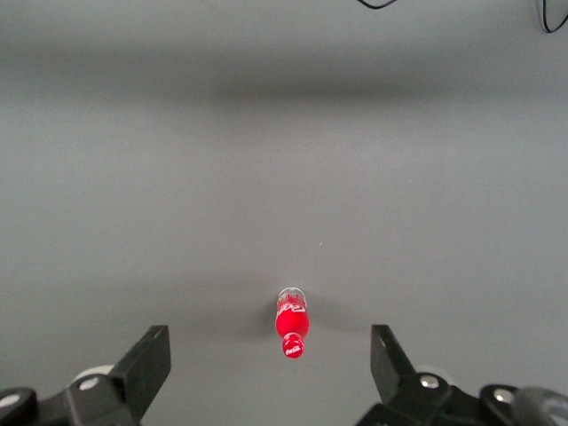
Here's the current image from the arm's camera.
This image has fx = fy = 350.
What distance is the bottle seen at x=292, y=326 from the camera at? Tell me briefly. Depth: 540 mm.
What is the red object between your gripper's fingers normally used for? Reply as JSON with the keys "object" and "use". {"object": "bottle", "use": "holding a drink"}
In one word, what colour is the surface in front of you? Grey
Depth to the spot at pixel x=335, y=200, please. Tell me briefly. The depth is 622 mm.
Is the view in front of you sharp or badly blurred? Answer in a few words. Mostly sharp
